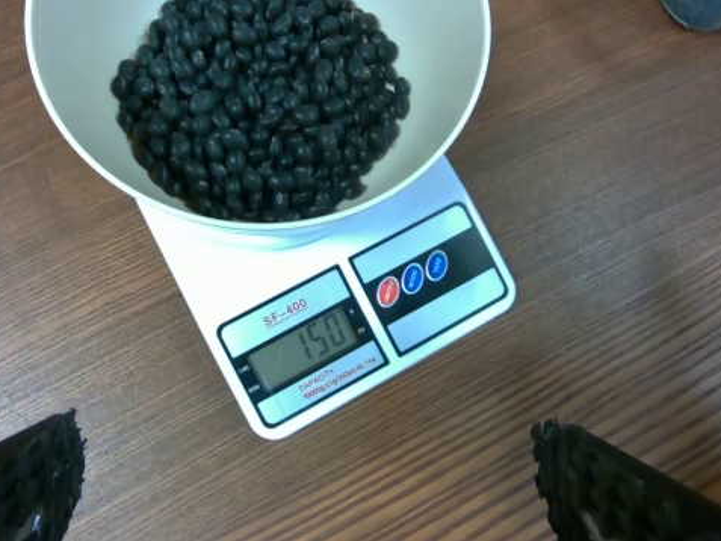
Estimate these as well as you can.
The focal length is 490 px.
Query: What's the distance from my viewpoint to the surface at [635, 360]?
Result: approximately 28.2 centimeters
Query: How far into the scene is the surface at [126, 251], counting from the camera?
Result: approximately 25.2 centimeters
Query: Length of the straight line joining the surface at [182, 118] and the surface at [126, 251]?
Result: approximately 8.4 centimeters
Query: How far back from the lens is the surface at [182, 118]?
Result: approximately 21.1 centimeters
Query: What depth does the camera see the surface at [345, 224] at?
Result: approximately 24.8 centimeters
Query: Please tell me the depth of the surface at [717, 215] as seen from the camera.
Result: approximately 30.7 centimeters
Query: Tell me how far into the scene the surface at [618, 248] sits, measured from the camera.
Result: approximately 29.4 centimeters
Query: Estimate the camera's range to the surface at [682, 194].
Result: approximately 30.6 centimeters
